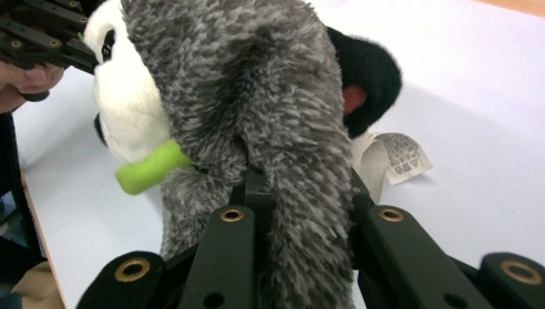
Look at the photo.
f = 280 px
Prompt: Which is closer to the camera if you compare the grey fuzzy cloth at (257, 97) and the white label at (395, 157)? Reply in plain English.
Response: Of the grey fuzzy cloth at (257, 97) and the white label at (395, 157), the shallower in depth is the grey fuzzy cloth.

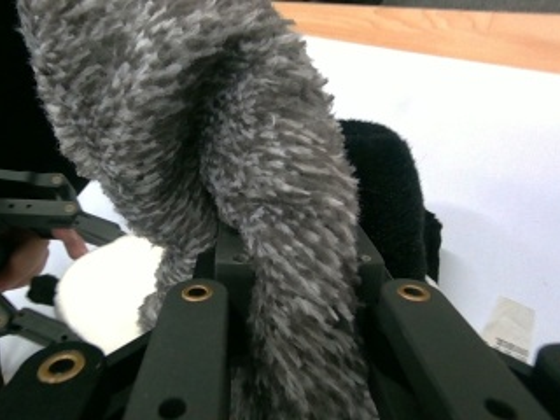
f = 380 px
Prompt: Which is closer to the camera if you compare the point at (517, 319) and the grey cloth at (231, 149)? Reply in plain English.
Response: Of the point at (517, 319) and the grey cloth at (231, 149), the shallower in depth is the grey cloth at (231, 149).

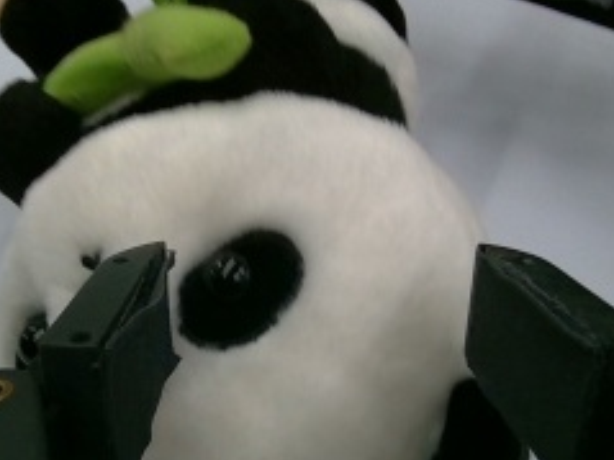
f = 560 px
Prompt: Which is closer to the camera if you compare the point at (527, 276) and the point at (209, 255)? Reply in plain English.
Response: Of the point at (527, 276) and the point at (209, 255), the shallower in depth is the point at (527, 276).

